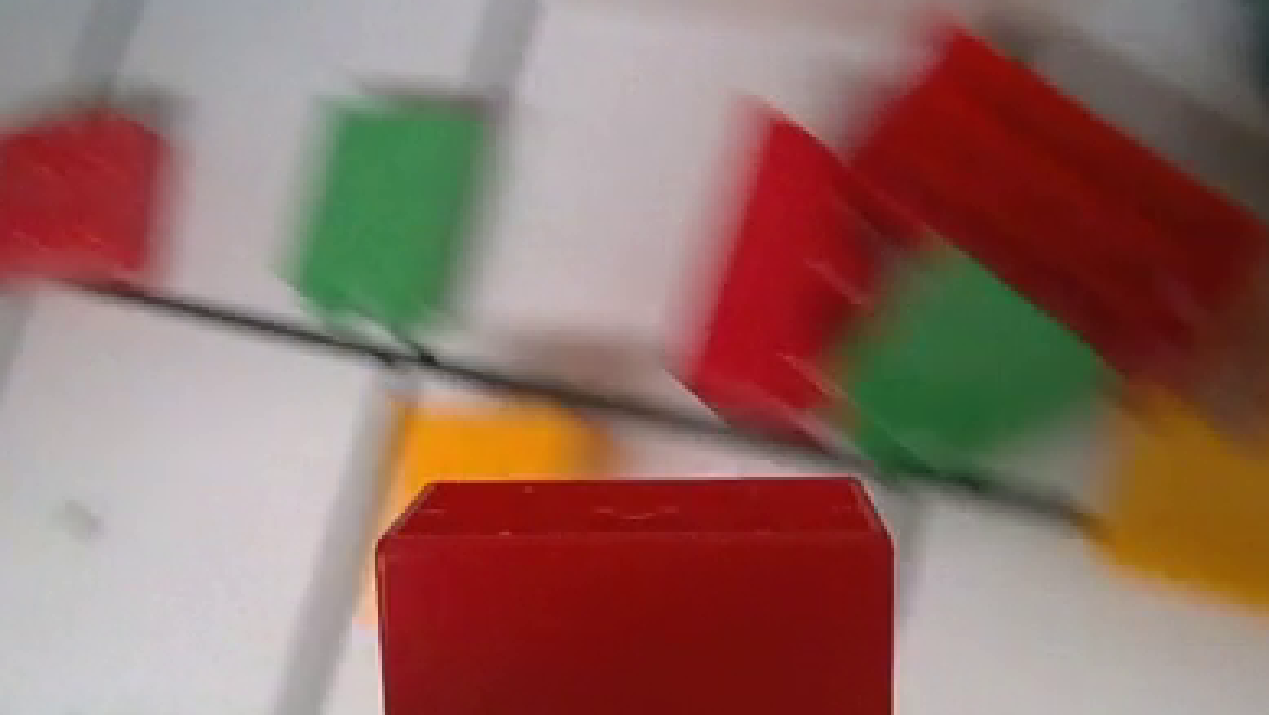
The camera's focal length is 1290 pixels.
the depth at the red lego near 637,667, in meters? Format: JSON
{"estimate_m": 0.070}
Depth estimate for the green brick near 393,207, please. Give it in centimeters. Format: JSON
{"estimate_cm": 24.7}
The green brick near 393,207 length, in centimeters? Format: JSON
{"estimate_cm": 4.4}
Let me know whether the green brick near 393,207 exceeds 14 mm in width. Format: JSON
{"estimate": true}
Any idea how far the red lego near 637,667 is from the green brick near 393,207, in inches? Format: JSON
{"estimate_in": 7.4}
